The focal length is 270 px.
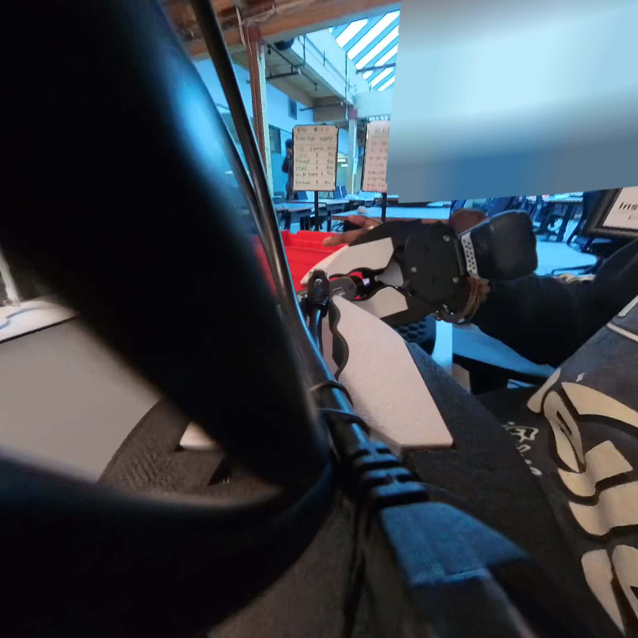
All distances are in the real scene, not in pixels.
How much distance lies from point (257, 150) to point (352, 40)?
6603 millimetres

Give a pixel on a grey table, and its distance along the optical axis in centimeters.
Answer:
(52, 379), 29.4 centimeters

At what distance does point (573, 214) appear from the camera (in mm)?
3866

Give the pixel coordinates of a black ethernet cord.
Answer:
(331, 390)

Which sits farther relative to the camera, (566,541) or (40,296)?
(40,296)

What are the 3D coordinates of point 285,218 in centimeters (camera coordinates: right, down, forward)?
(-42.8, -129.4, 343.3)

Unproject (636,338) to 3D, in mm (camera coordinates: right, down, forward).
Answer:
(191, 12, 161)

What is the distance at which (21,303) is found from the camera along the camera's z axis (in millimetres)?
490

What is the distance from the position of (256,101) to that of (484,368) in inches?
204.43

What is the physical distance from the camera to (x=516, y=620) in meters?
0.04

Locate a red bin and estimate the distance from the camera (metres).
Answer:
(304,252), 0.441 metres

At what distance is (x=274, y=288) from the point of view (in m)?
0.10

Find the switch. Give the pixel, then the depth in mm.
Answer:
(343,289), 227 mm

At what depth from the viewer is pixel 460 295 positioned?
26.4 centimetres

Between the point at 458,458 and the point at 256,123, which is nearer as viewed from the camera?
the point at 458,458

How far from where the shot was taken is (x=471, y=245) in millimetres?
219

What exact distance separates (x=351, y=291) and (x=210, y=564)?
0.656ft

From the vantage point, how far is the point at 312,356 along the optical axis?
79 millimetres

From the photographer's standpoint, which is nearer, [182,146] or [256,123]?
[182,146]

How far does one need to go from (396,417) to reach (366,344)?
3.0cm

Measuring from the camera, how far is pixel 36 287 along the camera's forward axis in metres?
0.51
